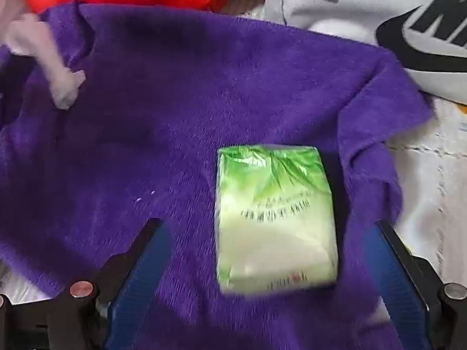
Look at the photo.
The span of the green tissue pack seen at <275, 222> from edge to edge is 6 centimetres.
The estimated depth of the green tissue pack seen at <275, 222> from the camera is 15 centimetres.
